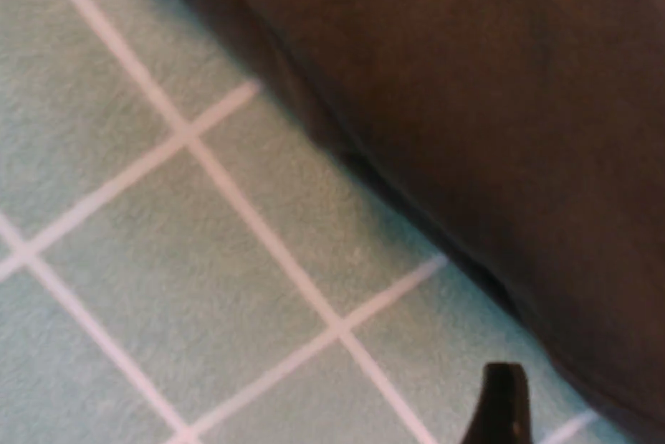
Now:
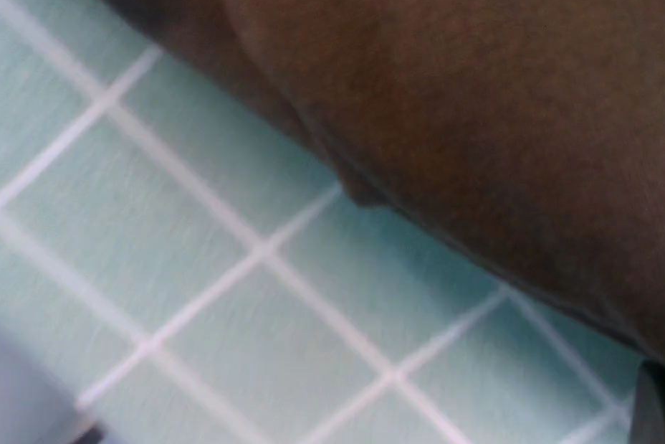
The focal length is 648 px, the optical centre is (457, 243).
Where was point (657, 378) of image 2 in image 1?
on the gripper
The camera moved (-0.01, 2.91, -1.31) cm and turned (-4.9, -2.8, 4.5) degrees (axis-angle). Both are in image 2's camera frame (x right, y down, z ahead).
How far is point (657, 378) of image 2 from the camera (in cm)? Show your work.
Match in image 1: it moves with the camera, so can't triangulate
Estimated depth ≈ 10.3 cm
